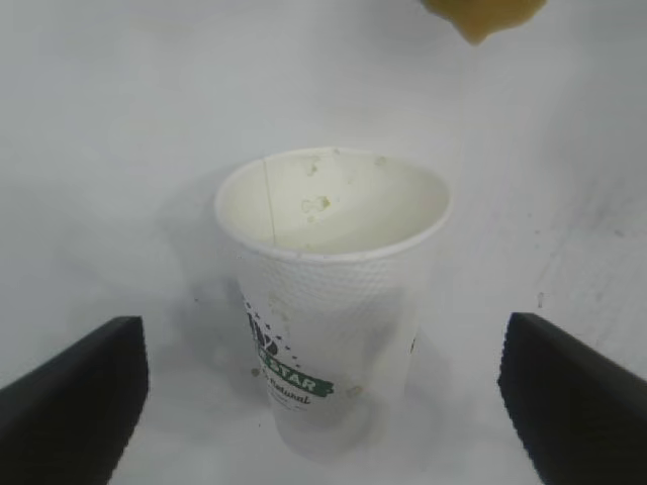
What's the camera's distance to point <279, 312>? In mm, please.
roughly 165 millimetres
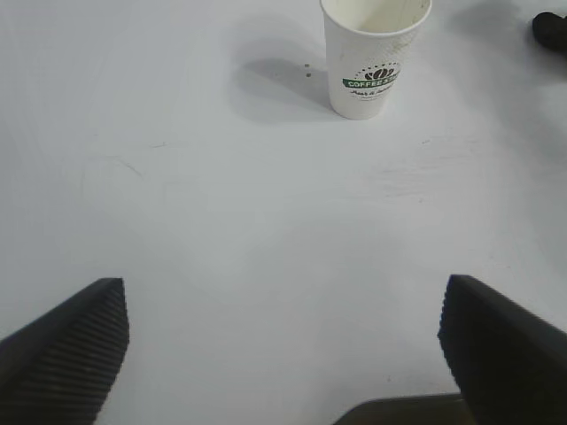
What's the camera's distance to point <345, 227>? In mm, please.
roughly 394 millimetres
